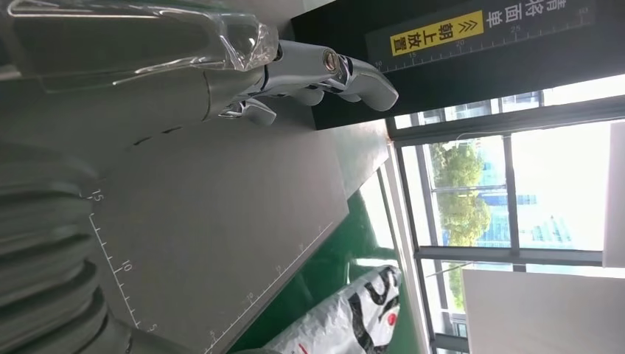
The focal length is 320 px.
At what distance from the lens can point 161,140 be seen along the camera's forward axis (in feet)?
0.796
